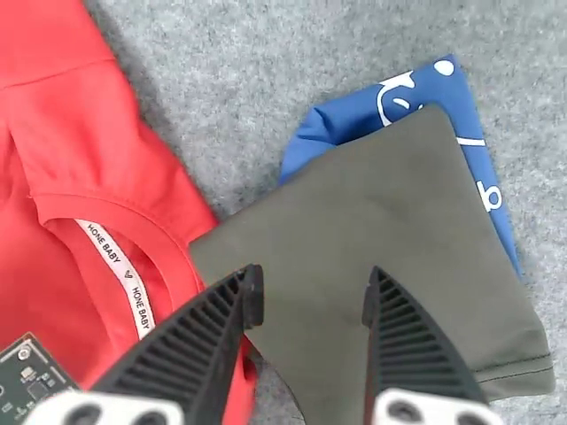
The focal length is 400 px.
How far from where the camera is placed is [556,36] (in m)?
0.24

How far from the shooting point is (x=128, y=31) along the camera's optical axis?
230 millimetres

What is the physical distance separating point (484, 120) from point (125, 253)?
229 millimetres

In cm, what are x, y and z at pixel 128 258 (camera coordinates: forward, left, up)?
(23.8, 9.0, -2.9)

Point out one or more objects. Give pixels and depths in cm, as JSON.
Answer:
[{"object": "folded dark green shirt", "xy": [382, 239], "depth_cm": 21.4}, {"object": "folded blue shirt", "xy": [354, 134], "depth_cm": 22.7}]

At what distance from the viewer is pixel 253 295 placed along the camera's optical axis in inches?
4.76

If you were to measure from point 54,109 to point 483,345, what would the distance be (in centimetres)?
26.8

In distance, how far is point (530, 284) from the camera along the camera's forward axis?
0.26m

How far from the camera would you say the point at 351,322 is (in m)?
0.22

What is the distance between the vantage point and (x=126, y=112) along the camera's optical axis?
22.1 cm

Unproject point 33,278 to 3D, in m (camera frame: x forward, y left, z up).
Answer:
(0.240, 0.147, -0.041)

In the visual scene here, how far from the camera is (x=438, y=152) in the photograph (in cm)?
21.3

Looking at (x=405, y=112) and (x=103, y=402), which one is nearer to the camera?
(x=103, y=402)

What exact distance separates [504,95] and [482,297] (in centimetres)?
12.1

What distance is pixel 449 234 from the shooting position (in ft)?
0.71

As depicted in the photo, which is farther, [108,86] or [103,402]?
[108,86]

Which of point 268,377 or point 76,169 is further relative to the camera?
point 268,377

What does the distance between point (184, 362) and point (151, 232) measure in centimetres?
15.1
